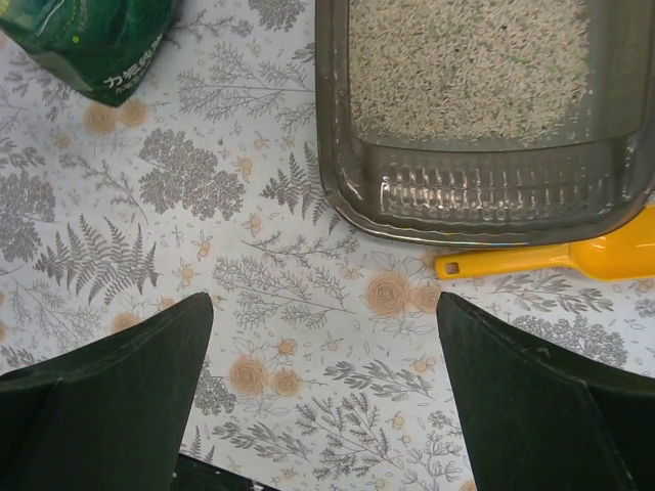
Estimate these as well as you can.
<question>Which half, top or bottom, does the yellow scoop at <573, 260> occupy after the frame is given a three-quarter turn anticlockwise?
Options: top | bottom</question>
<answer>bottom</answer>
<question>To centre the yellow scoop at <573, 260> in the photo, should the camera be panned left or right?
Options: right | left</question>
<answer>right</answer>
